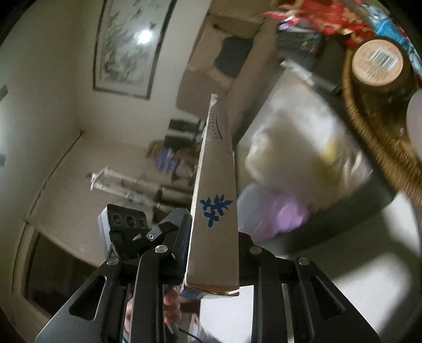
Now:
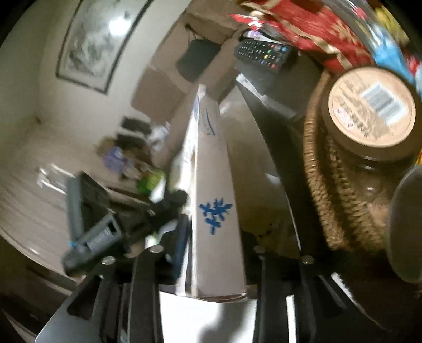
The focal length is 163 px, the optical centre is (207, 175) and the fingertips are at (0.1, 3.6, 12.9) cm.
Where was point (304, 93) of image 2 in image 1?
[338, 68]
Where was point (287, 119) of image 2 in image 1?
[330, 91]
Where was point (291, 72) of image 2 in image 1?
[324, 53]
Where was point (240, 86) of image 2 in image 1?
[287, 68]
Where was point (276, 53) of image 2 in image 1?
[311, 40]
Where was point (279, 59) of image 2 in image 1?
[315, 44]
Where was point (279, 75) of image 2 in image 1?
[317, 57]
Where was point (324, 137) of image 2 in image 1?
[357, 94]
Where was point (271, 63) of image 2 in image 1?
[309, 48]
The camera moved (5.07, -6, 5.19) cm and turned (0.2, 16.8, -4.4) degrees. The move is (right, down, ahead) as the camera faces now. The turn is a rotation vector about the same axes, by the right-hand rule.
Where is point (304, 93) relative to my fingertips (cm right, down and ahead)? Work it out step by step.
Same point in image 1: (338, 68)
Lens distortion: too large to triangulate
Depth ~ 18.0 cm
Right of the camera ~ 13.9 cm
Down from the camera ~ -11.6 cm
Offset = (right, down, depth) - fingertips = (13.9, -11.6, 18.0) - (0.1, 3.6, 12.9) = (13.8, -15.2, 5.1) cm
Between the fingers? no
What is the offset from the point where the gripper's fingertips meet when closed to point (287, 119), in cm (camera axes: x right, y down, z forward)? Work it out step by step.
Same point in image 1: (330, 91)
Lens distortion: too large to triangulate
Depth ~ 22.4 cm
Right of the camera ~ 12.8 cm
Down from the camera ~ -8.9 cm
Offset = (right, down, depth) - fingertips = (12.8, -8.9, 22.4) - (0.1, 3.6, 12.9) = (12.7, -12.5, 9.5) cm
Between the fingers? no
